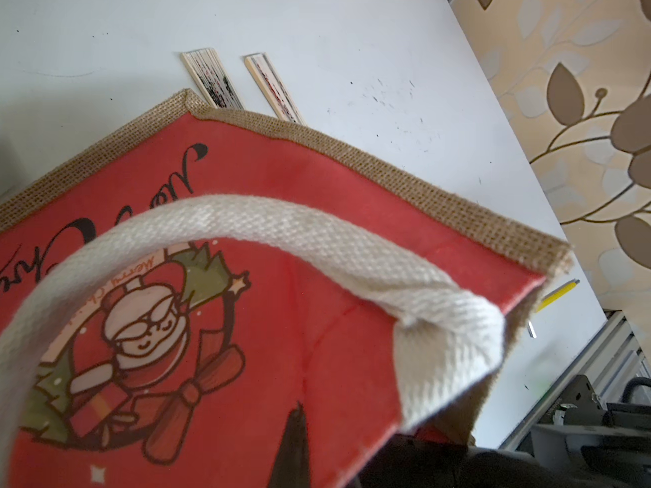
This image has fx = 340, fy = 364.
From the camera's point of view, is the surface at (x=557, y=53) more than 300 millimetres away?

Yes

Depth reading at the surface at (x=235, y=18), in mm? Just the number.

436

which is deeper the surface at (x=7, y=17) or the surface at (x=634, y=160)

surface at (x=634, y=160)

